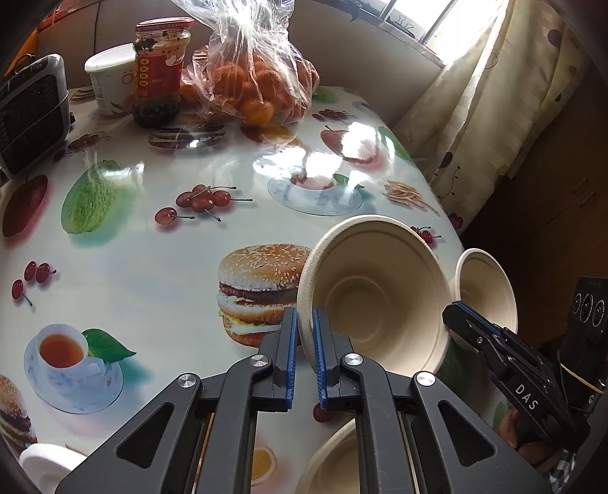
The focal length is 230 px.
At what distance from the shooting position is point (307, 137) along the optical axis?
0.290m

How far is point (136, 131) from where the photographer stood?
7.71 inches

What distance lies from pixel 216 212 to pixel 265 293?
0.081 metres

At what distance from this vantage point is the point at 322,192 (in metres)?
0.244

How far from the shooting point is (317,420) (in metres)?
0.137

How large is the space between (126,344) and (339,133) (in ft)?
1.202

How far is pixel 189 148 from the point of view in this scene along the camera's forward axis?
210mm

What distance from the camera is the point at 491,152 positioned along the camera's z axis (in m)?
0.330

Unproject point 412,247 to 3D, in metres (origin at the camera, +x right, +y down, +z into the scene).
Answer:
(0.085, -0.005, 0.168)

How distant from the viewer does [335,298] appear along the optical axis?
177 millimetres

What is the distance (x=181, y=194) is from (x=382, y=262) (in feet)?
0.592

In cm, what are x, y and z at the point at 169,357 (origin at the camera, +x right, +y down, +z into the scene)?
(-8.7, 6.7, 12.5)

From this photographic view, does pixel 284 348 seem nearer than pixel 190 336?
Yes

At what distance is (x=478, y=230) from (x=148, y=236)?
998 mm

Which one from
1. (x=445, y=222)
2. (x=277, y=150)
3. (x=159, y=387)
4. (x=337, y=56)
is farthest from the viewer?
(x=337, y=56)

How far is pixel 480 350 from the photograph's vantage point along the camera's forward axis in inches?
4.64

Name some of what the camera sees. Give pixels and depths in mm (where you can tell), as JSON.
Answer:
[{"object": "small grey heater", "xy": [30, 114]}, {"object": "white tub", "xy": [110, 84]}, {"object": "curtain", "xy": [494, 95]}, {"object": "red-lidded jar", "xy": [160, 72]}, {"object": "beige paper bowl", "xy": [374, 300], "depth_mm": 186}]

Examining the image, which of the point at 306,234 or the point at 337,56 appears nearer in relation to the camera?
the point at 306,234
